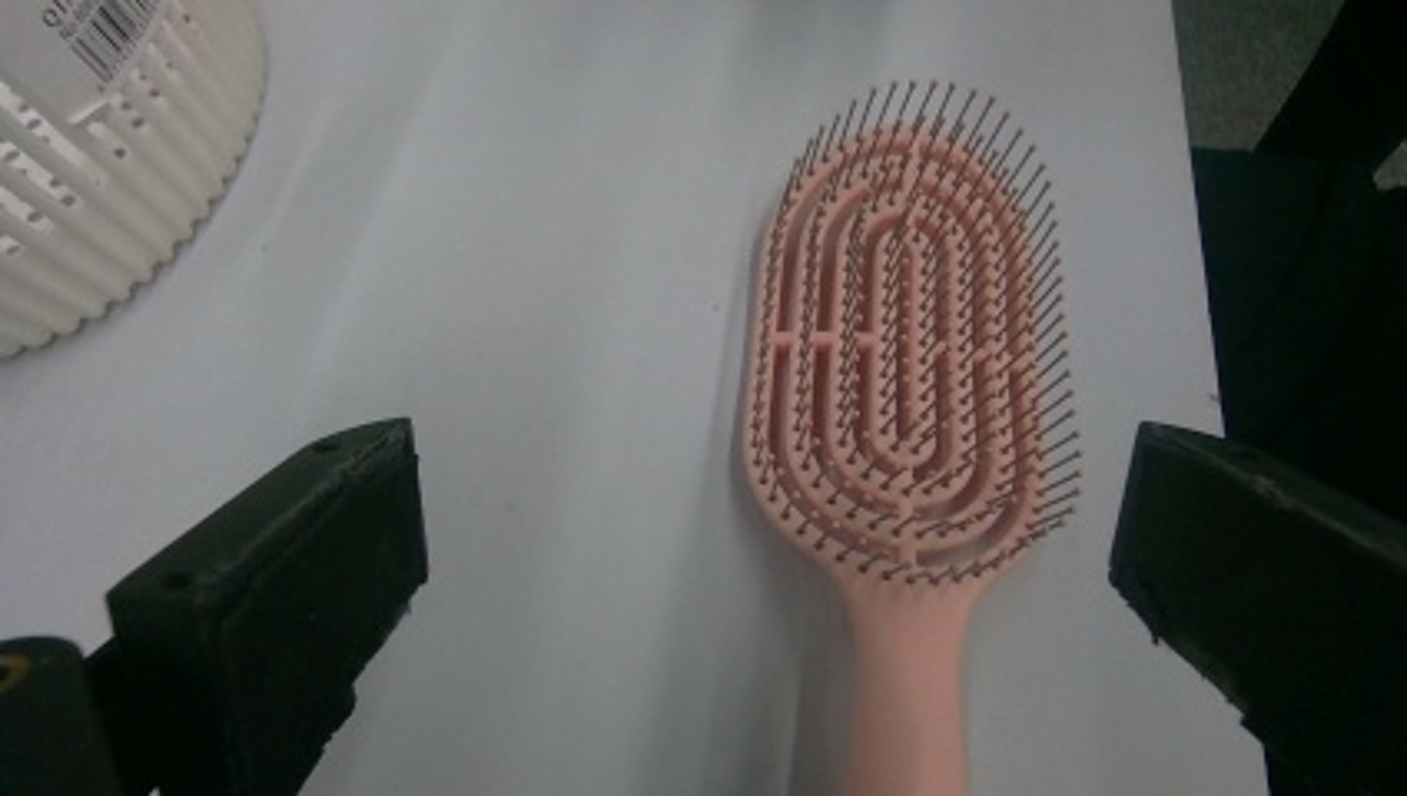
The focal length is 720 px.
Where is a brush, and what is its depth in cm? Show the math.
Location: (907, 356)
Edges: (741, 439), (1076, 439)
Apparent size = 1076 - 741 = 335 px
Actual size ≈ 8.2 cm
Depth = focal length × actual size / apparent size = 720 × 8.2 / 335 = 17.6 cm
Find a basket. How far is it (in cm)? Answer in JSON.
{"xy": [101, 167], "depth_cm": 16.6}
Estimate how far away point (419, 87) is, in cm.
22.3
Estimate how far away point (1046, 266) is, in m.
0.197
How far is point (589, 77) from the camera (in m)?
0.224
